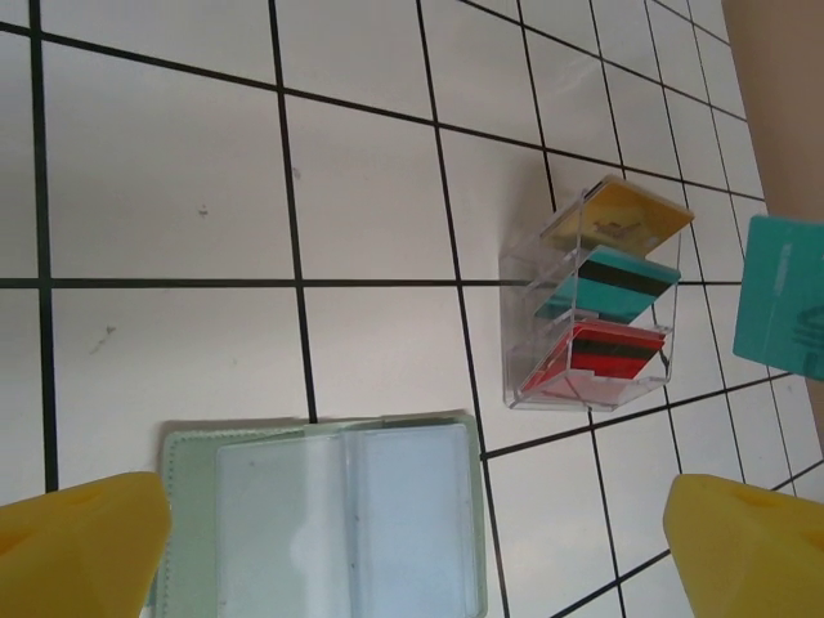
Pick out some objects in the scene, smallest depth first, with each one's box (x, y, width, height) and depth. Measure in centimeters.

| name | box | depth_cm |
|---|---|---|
| yellow card | [542, 175, 152, 83] | 29.0 |
| red card | [523, 319, 141, 71] | 29.5 |
| teal card | [536, 246, 144, 78] | 30.1 |

